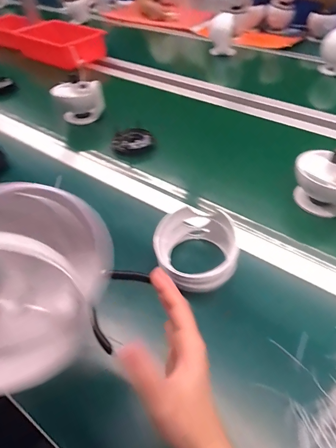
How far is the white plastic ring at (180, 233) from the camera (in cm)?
45.5
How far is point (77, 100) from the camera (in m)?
0.766
